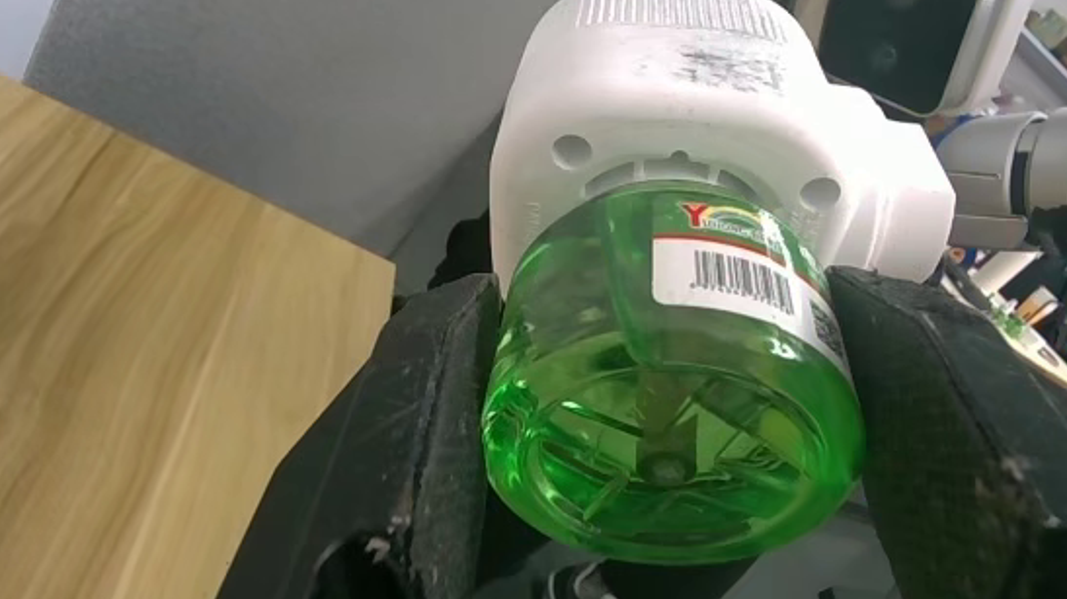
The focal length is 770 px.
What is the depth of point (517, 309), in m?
0.09
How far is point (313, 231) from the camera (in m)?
0.56
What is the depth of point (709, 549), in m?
0.09
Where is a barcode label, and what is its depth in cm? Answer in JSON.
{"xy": [714, 276], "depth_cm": 8.1}
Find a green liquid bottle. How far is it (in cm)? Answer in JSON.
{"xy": [671, 416], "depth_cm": 8.2}
